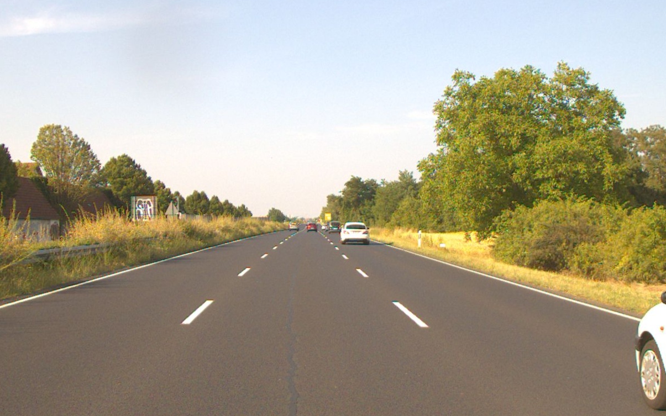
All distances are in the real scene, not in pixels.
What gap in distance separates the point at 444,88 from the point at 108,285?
26.2m

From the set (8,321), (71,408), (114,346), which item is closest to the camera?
(71,408)

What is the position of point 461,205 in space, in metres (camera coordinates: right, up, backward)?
(5.89, 0.12, -41.10)

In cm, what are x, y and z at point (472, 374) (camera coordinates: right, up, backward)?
(138, -157, -884)

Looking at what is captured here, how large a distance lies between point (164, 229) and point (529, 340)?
3344cm

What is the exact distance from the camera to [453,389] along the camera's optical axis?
799 cm

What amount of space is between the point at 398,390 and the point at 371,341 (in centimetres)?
321

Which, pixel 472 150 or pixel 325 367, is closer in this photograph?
pixel 325 367

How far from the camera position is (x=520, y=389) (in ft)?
26.9

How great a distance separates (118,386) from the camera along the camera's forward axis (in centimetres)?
816

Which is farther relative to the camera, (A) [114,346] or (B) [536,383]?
(A) [114,346]

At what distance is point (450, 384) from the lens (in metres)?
8.36

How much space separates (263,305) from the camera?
15.8 m

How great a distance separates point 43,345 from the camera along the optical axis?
10.7m

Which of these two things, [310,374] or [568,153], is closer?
[310,374]

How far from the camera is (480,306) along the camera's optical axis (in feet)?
52.5

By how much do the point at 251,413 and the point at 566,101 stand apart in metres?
39.1

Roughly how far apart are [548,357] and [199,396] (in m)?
4.35

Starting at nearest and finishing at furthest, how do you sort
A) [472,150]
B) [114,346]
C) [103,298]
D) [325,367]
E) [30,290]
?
1. [325,367]
2. [114,346]
3. [103,298]
4. [30,290]
5. [472,150]

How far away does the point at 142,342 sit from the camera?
10.9m

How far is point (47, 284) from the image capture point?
20335 millimetres

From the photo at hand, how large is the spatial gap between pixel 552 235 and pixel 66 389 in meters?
25.9

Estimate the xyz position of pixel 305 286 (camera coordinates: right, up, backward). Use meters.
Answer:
(-0.63, -1.71, -20.35)
